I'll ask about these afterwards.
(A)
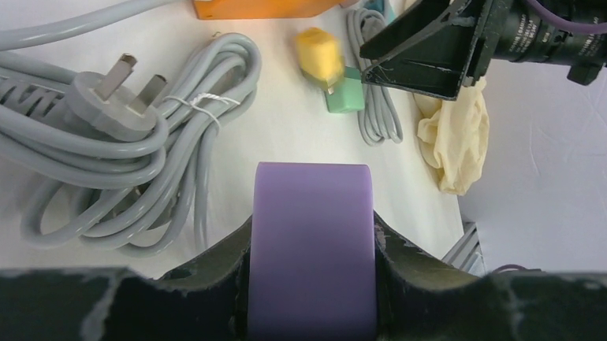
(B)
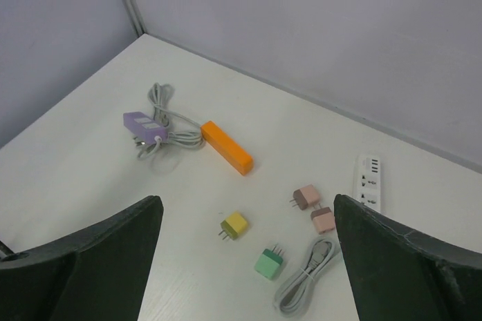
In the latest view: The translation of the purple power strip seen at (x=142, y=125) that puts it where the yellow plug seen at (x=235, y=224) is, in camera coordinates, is 8.9 in right, 8.5 in down and 3.7 in back.
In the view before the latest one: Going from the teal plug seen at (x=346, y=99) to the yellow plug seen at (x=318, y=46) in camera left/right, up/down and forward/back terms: 1.1 in left, 1.5 in up and 1.9 in back.
